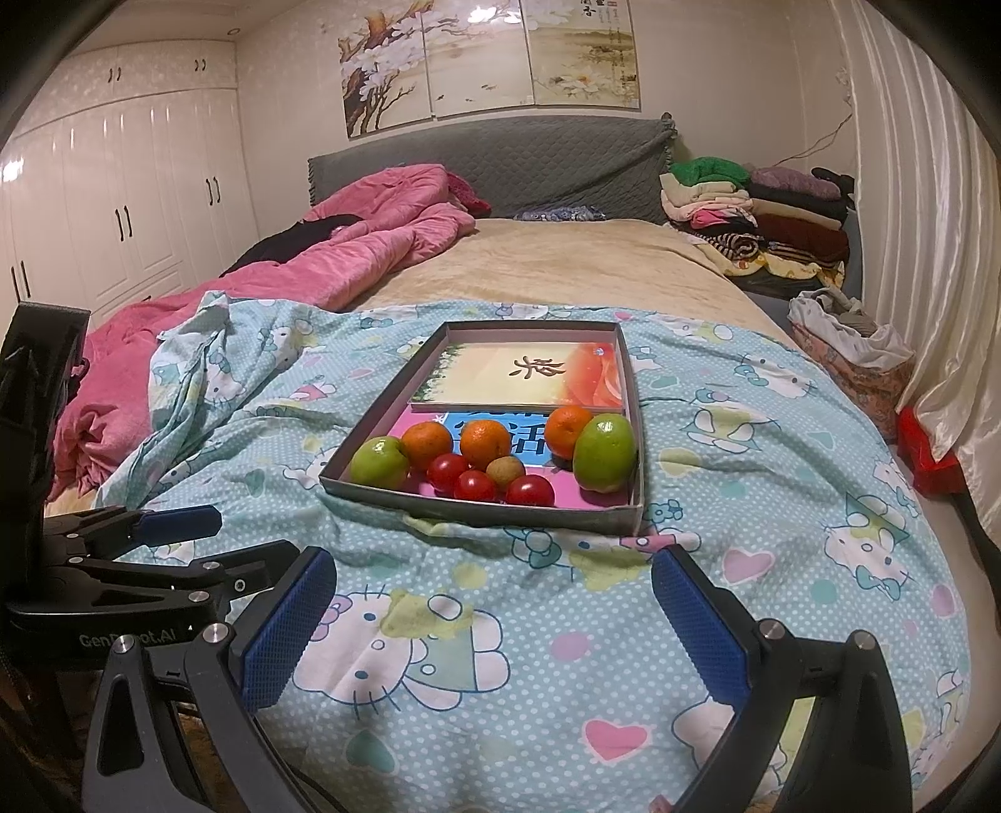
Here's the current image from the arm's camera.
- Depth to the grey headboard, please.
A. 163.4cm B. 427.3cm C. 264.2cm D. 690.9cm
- A
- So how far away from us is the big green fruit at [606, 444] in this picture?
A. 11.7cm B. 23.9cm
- B
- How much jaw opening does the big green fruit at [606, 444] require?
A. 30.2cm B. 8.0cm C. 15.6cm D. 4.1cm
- D
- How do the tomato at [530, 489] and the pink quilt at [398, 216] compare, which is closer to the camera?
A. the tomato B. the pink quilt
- A
